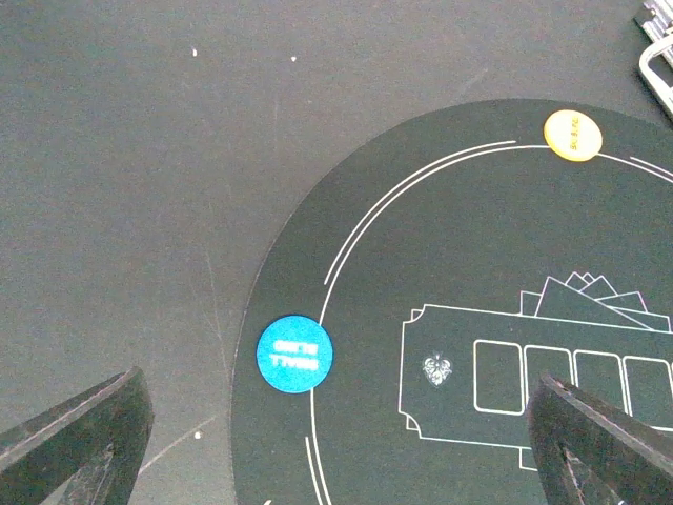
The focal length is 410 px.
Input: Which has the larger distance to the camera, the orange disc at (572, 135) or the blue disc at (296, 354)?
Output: orange disc
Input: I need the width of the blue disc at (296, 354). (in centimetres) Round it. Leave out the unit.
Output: 5
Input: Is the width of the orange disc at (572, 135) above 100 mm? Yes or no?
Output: No.
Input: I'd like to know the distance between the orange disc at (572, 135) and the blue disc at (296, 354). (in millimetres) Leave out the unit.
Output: 292
